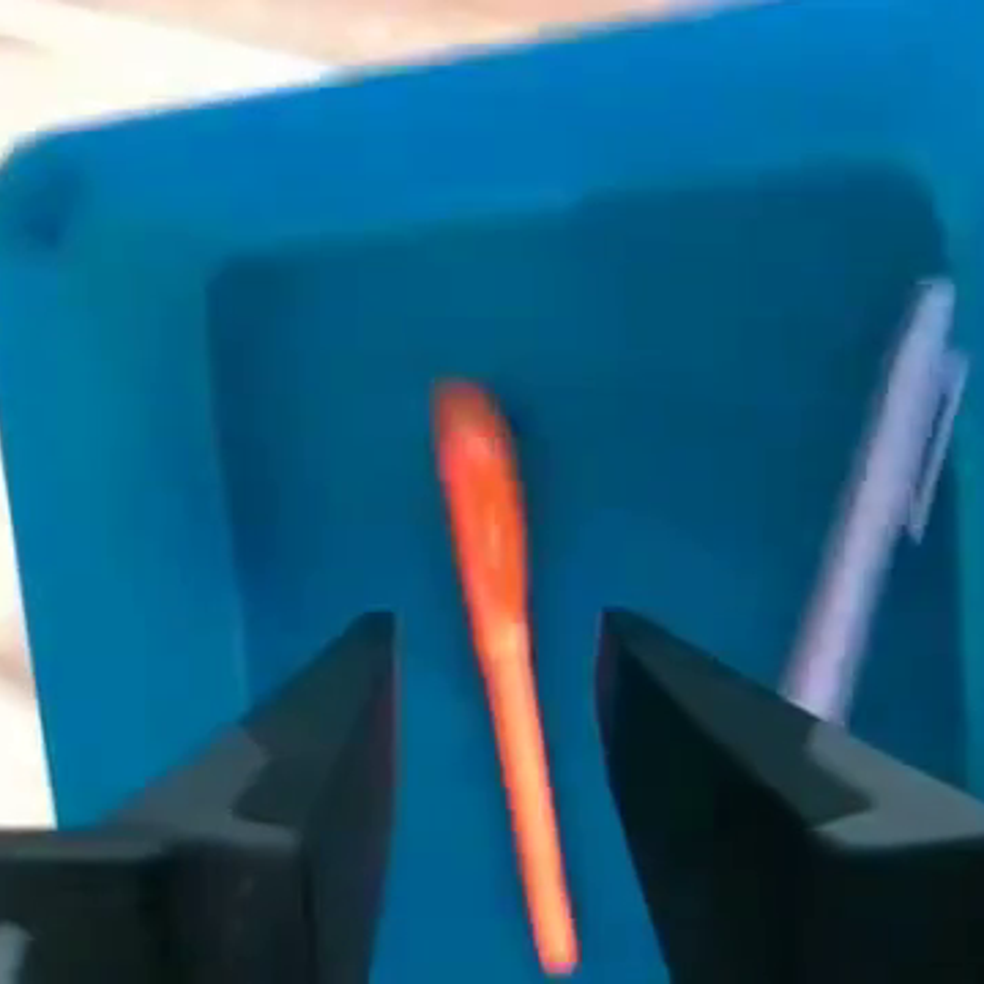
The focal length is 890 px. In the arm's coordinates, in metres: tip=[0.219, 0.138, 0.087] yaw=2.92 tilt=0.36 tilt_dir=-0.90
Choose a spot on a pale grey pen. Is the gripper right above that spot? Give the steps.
Pale grey pen: at (876, 507)
Spot straight below the gripper: (592, 512)
Error right in the image ≈ 0.061 m
Error up in the image ≈ 0.004 m
Image right, in the arm's axes = (cos(yaw), sin(yaw)) = (cos(2.92), sin(2.92)) = (-0.976, 0.220)
Image up, in the arm's axes = (-sin(yaw), cos(yaw)) = (-0.220, -0.976)
Move = error right × image right + error up × image up = 0.061 × (-0.976, 0.220) + 0.004 × (-0.220, -0.976) = (-0.060, 0.010) m
Target = tip + move = (0.219, 0.138) + (-0.060, 0.010) = (0.159, 0.148) m
Distance to move = √((-0.060)² + 0.010²) = 0.061 m
Lined up (within 0.02 m)? 0.061 ≥ 0.02, so no
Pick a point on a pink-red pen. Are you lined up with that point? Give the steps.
Pink-red pen: at (496, 657)
Spot straight below the gripper: (592, 512)
Error right in the image ≈ -0.019 m
Error up in the image ≈ -0.031 m
Image right, in the arm's axes = (cos(yaw), sin(yaw)) = (cos(2.92), sin(2.92)) = (-0.976, 0.220)
Image up, in the arm's axes = (-sin(yaw), cos(yaw)) = (-0.220, -0.976)
Move = error right × image right + error up × image up = -0.019 × (-0.976, 0.220) + (-0.031) × (-0.220, -0.976) = (0.025, 0.026) m
Target = tip + move = (0.219, 0.138) + (0.025, 0.026) = (0.244, 0.164) m
Distance to move = √(0.025² + 0.026²) = 0.036 m
Lined up (within 0.02 m)? 0.036 ≥ 0.02, so no
